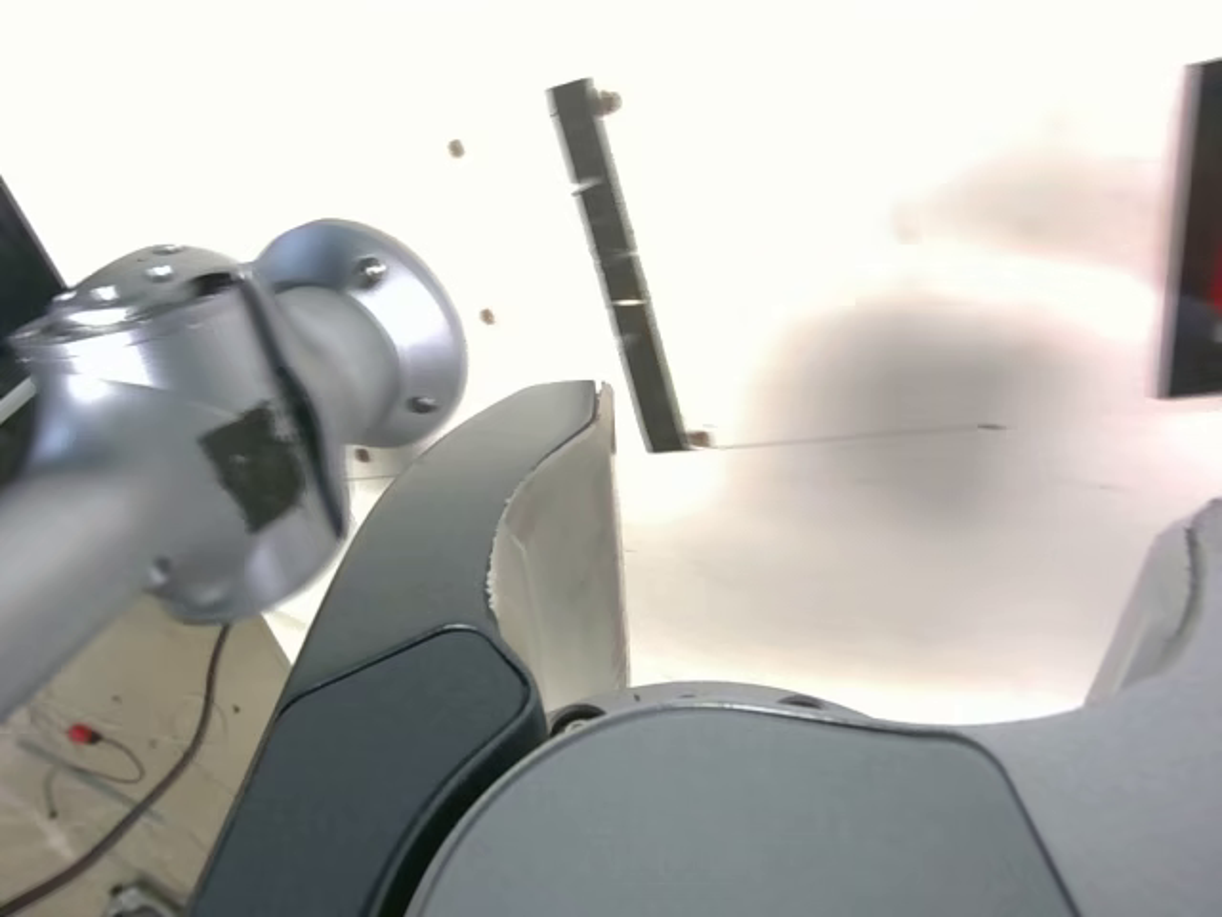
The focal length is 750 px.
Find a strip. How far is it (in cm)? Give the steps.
Pixel: (623, 268)
Edge pixels: (569, 84), (667, 451)
Size in pixels = sqrt((667 - 569)^2 + (451 - 84)^2) = 380 px
Actual size ≈ 14.9 cm
Distance from the camera = focal length * actual size / size in pixels = 750 * 14.9 / 380 = 29.4 cm
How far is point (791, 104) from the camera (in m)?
0.244
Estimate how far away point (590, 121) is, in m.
0.264
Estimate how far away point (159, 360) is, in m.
0.215
